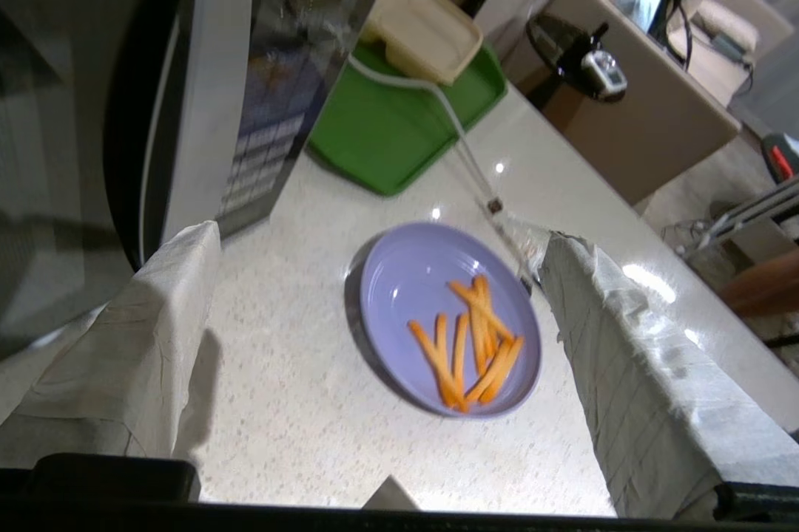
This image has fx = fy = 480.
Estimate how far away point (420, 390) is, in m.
0.41
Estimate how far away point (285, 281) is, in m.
0.40
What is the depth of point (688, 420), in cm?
7.4
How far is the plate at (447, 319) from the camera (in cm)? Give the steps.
Actual span ≈ 19.5 cm
Edge pixels: (378, 240), (520, 403)
Apparent span = √((520 − 378)² + (403 − 240)²) = 216 px
Depth = focal length × actual span / apparent span = 480 × 19.5 / 216 = 43.3 cm
